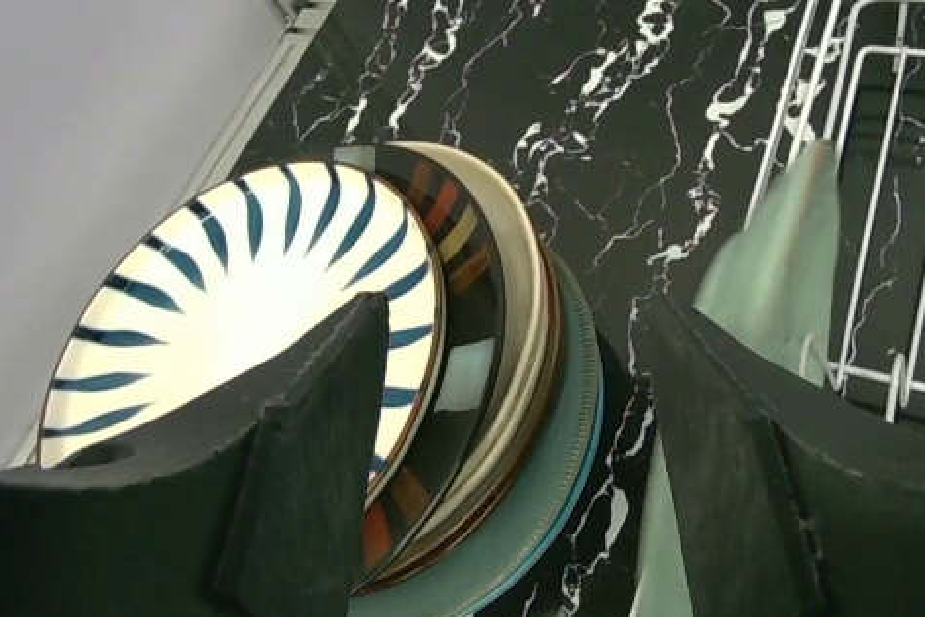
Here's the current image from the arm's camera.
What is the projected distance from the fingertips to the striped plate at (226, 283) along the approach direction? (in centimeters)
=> Moving straight along its axis, the tool tip reaches the level of the striped plate at (226, 283) after 13.1 centimeters.
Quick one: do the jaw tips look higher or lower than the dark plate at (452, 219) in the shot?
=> The jaw tips are lower in the shot.
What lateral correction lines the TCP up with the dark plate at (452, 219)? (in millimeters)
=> Measured left/right from the fingertips, the dark plate at (452, 219) sits 29 millimeters left.
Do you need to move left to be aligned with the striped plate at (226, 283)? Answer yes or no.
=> Yes.
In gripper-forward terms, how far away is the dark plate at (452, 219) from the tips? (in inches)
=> The dark plate at (452, 219) lies ahead of the gripper tips, along the gripper axis, by 5.2 inches.
